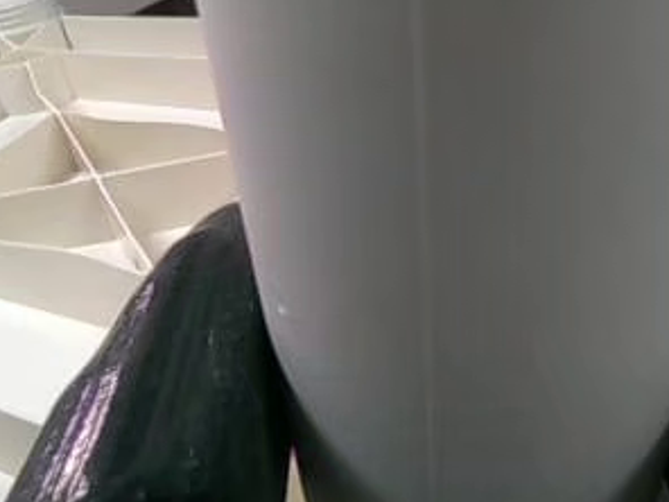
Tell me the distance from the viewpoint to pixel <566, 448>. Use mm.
That's 63 mm.
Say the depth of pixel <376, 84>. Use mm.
It's roughly 51 mm from the lens.
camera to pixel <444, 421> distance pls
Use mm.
Close to 62 mm.
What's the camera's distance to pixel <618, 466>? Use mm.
It's roughly 66 mm from the lens.
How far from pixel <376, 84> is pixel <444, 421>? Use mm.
It comes to 24 mm.
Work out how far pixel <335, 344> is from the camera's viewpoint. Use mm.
It's 62 mm away.
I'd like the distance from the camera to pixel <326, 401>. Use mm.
Close to 67 mm.
